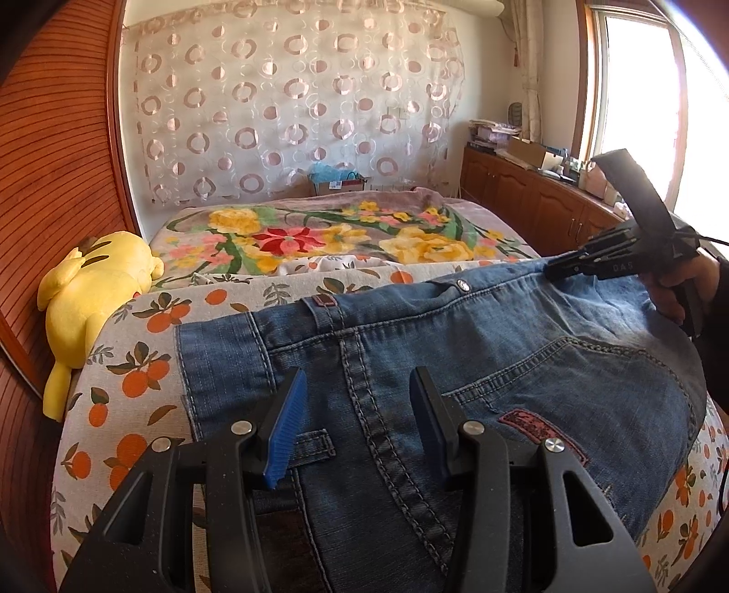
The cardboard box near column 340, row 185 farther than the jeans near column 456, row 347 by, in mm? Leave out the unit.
1464
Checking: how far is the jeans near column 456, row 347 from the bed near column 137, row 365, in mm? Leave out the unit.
223
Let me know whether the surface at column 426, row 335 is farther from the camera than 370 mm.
No
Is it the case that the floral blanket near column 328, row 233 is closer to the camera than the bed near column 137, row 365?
No
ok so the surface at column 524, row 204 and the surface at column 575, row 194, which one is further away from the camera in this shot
surface at column 524, row 204
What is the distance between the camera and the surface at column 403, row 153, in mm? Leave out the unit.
1741
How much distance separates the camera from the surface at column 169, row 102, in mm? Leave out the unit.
1094
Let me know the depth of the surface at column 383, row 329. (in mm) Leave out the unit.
147
